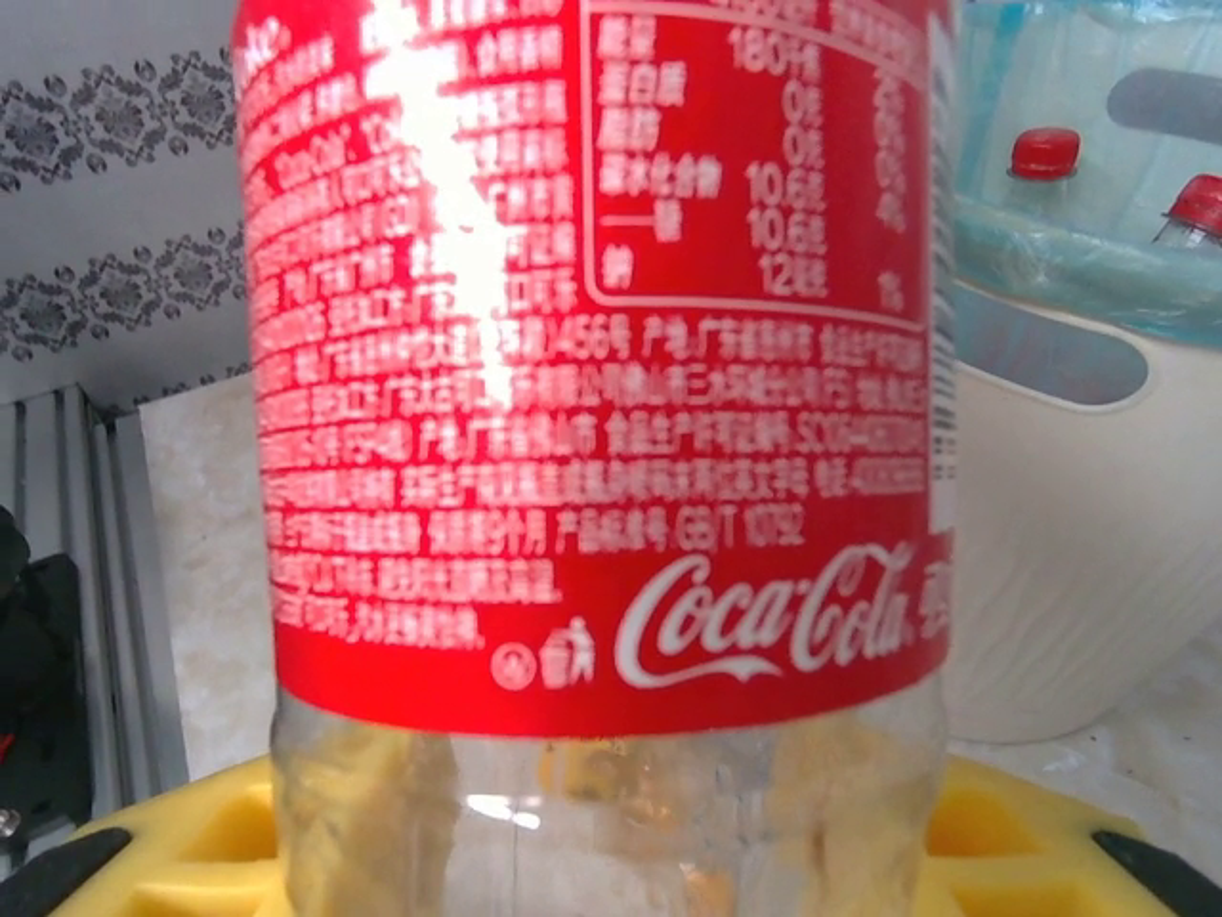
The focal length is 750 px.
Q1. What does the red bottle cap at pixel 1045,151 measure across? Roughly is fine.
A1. From the image, the width of the red bottle cap at pixel 1045,151 is estimated at 3 centimeters.

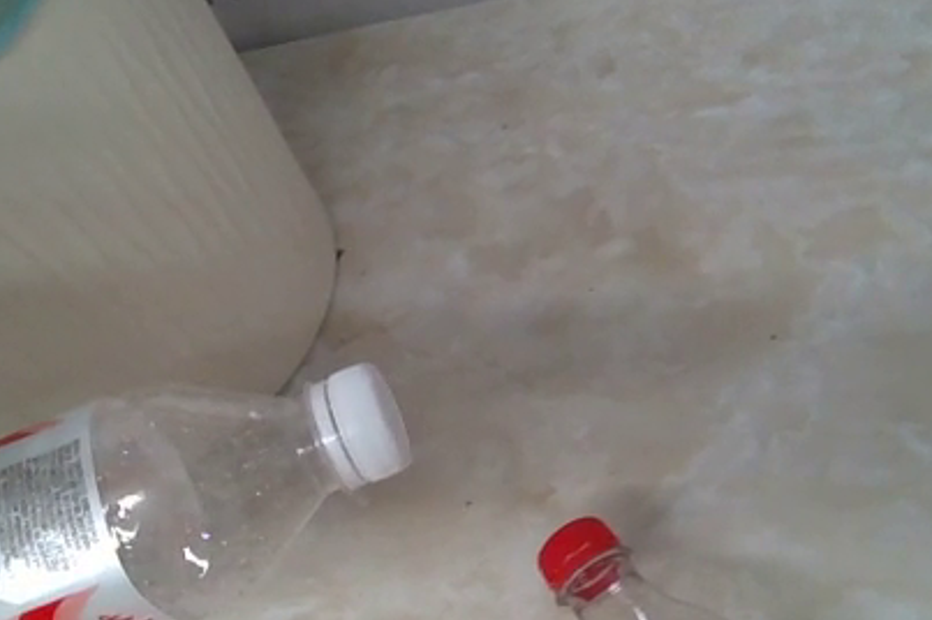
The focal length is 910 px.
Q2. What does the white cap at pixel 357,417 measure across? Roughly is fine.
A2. From the image, the width of the white cap at pixel 357,417 is estimated at 2 centimeters.

